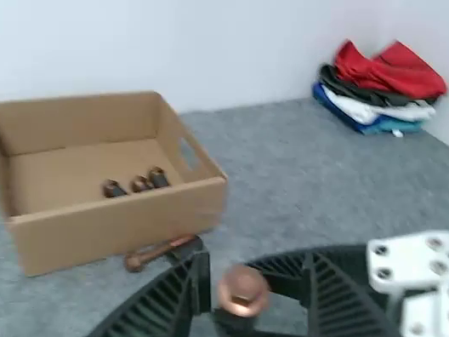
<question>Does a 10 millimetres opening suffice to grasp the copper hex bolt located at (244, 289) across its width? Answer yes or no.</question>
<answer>no</answer>
